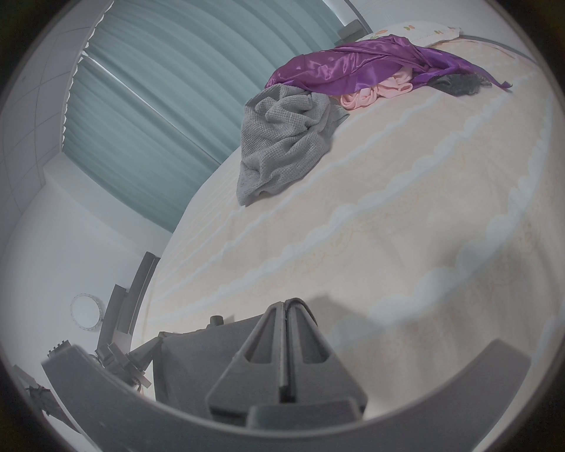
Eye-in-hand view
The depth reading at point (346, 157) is 6 in.
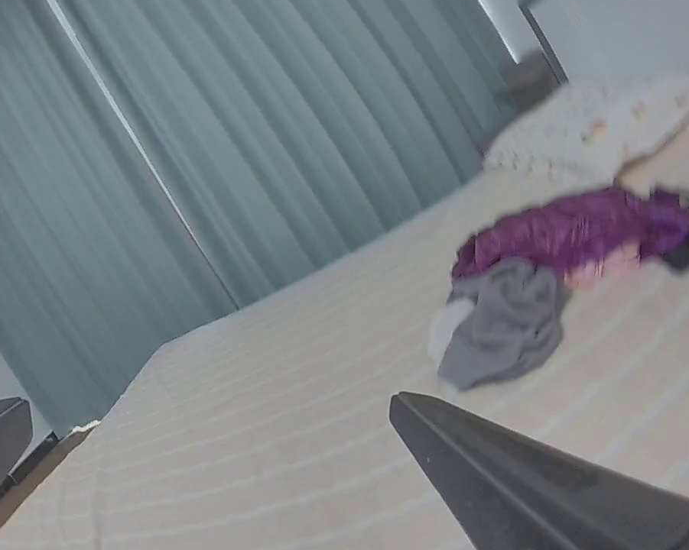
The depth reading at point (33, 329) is 74 in.
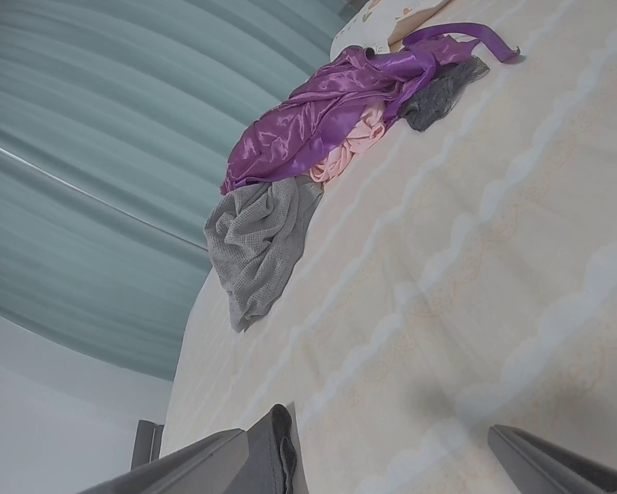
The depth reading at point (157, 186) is 59 in.
